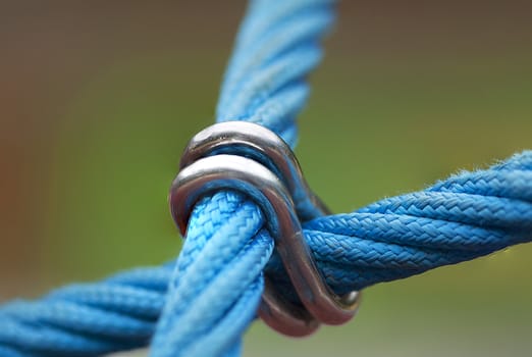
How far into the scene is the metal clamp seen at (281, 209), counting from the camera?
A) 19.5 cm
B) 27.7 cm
A)

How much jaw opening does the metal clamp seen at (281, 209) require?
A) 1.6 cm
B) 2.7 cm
B)

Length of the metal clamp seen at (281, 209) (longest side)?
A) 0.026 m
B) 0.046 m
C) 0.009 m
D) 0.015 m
B)

